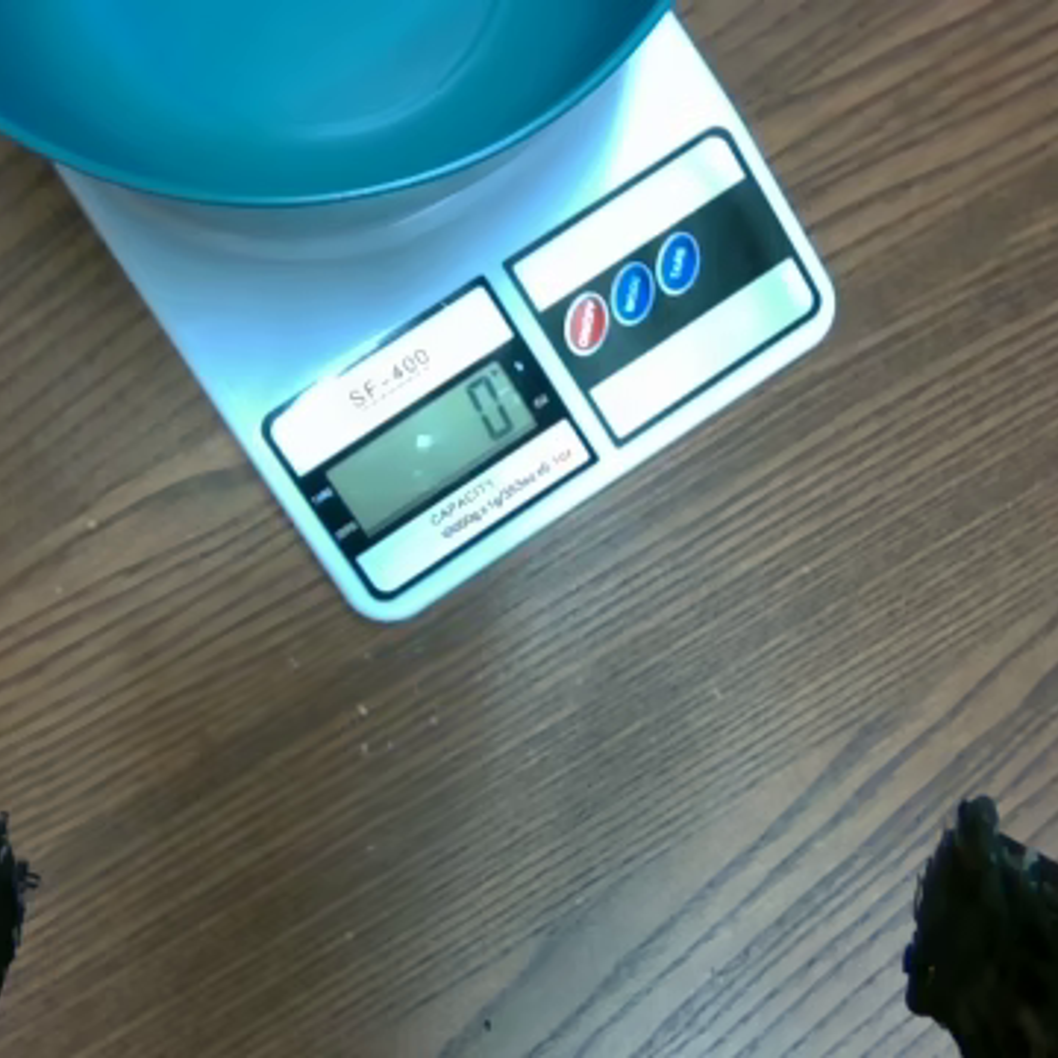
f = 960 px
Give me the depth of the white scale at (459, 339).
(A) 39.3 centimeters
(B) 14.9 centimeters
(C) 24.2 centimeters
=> C
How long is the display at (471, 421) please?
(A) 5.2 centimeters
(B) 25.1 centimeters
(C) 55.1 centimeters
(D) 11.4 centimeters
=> A
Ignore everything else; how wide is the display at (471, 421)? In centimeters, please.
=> 2.0 centimeters.
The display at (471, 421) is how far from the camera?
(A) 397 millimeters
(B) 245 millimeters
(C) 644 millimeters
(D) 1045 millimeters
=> B
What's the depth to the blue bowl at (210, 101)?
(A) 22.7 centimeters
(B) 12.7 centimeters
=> A
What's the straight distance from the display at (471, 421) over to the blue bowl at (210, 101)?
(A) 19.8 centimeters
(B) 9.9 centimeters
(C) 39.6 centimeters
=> B
